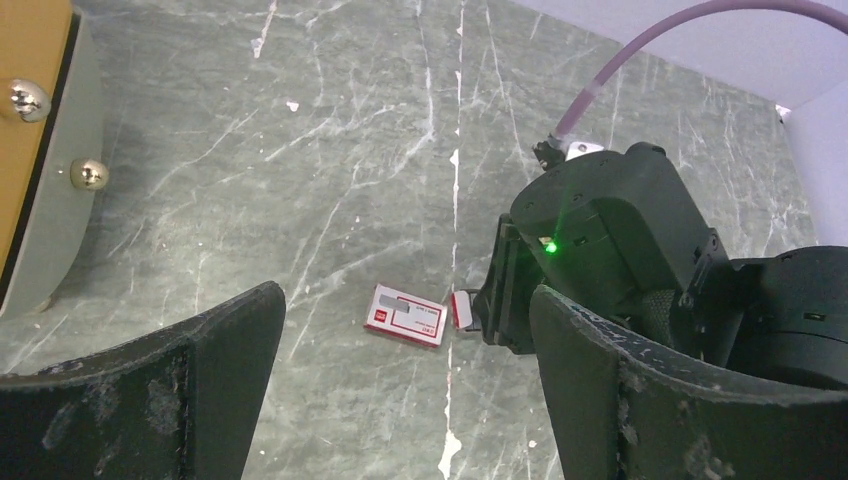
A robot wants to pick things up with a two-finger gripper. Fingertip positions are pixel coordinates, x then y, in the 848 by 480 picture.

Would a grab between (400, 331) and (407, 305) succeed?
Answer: No

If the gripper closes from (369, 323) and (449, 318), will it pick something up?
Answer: No

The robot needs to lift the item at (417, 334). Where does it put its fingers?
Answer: [[395, 350], [411, 288]]

